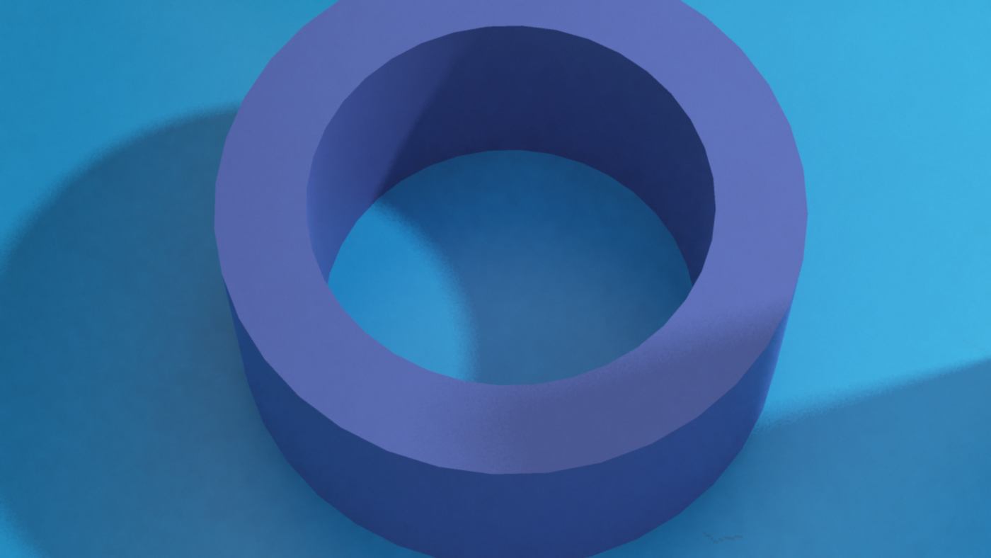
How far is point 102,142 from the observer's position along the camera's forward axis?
0.491 metres

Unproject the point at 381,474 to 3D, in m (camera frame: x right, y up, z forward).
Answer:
(-0.021, -0.035, 0.420)

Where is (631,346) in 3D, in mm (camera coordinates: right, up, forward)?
(27, -14, 470)

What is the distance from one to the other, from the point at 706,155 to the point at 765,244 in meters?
0.022

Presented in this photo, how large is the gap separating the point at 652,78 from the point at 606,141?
0.117ft

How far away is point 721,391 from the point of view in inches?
16.24

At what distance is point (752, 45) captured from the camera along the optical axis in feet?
1.646

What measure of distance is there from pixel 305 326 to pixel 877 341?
0.123 m

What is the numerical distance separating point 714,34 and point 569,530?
0.099 meters

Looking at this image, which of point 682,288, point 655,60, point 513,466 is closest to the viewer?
point 513,466

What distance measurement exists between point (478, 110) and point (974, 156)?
0.106m

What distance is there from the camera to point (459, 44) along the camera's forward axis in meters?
0.451

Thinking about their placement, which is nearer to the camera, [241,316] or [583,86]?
[241,316]

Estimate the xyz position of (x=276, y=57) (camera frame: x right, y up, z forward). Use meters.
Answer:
(-0.042, 0.042, 0.444)

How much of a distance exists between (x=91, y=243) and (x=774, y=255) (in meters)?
0.146

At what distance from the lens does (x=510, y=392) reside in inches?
16.24

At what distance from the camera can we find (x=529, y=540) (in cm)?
43.6

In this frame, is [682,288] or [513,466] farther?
[682,288]

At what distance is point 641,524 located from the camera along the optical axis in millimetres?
445

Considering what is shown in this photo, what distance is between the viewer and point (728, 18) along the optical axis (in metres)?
0.505

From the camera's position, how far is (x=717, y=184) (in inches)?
16.99

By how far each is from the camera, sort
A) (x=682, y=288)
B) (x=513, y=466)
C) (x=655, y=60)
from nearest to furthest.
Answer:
(x=513, y=466)
(x=655, y=60)
(x=682, y=288)

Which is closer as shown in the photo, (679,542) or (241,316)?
(241,316)
